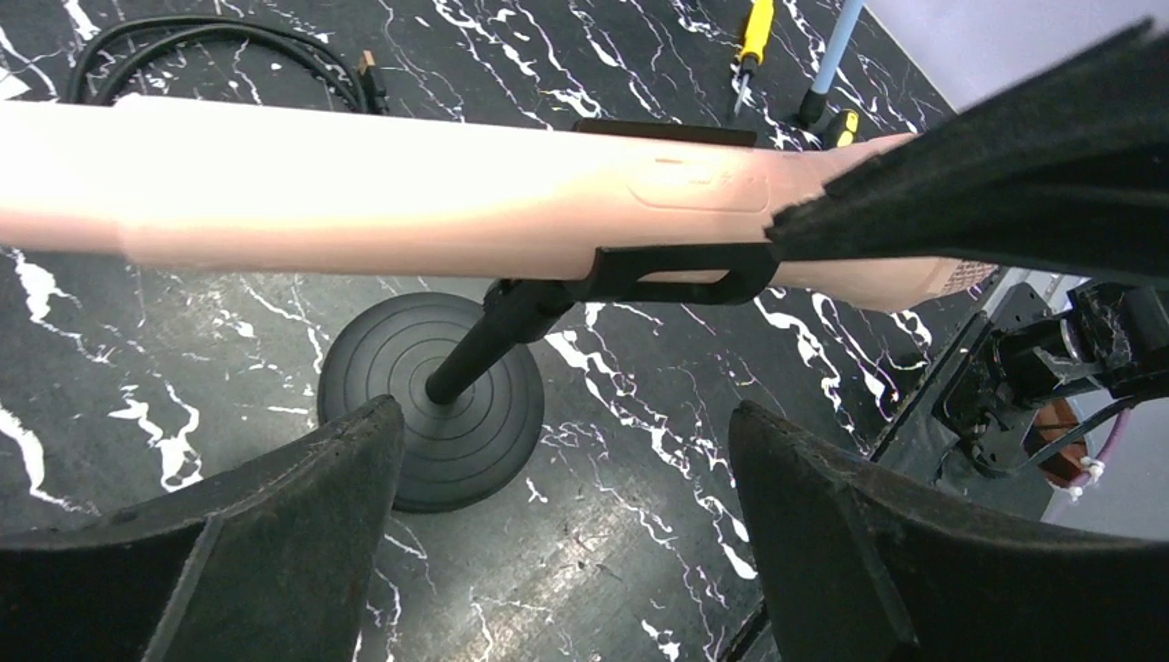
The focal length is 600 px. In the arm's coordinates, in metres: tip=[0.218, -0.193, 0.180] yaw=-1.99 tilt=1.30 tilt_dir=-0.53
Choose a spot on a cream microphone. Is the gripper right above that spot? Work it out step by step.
Cream microphone: at (173, 182)
Spot straight below the gripper: (439, 495)
Error right in the image ≈ -0.085 m
Error up in the image ≈ 0.022 m
Image right, in the arm's axes = (cos(yaw), sin(yaw)) = (cos(-1.99), sin(-1.99)) = (-0.407, -0.913)
Image up, in the arm's axes = (-sin(yaw), cos(yaw)) = (0.913, -0.407)
Move = error right × image right + error up × image up = -0.085 × (-0.407, -0.913) + 0.022 × (0.913, -0.407) = (0.055, 0.069) m
New position = tip + move = (0.218, -0.193) + (0.055, 0.069) = (0.273, -0.124) m
Length of the move = √(0.055² + 0.069²) = 0.088 m
Lined up (within 0.02 m)? 0.088 ≥ 0.02, so no
